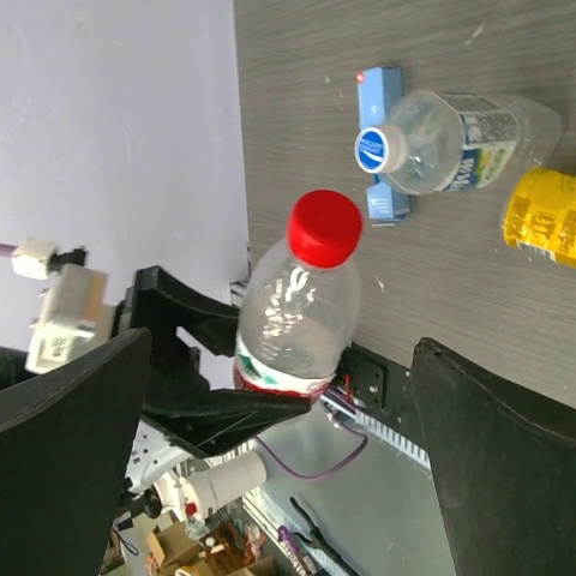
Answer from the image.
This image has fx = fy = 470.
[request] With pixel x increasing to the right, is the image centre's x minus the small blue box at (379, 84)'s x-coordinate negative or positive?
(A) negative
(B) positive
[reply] A
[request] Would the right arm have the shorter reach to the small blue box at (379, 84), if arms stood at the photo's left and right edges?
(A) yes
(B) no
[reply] A
